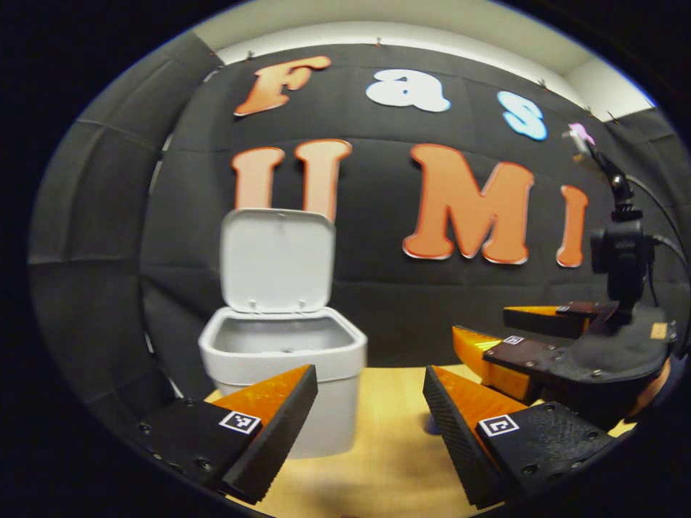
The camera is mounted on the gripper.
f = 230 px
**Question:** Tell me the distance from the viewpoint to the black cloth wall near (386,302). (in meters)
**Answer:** 0.59 meters

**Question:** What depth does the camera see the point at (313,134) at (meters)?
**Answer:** 0.57 meters

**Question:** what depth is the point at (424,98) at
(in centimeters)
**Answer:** 51 centimeters

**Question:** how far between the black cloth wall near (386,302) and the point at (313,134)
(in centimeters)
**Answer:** 57 centimeters

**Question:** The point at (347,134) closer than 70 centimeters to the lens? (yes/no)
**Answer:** Yes

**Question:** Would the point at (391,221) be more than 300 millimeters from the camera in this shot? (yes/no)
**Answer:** Yes

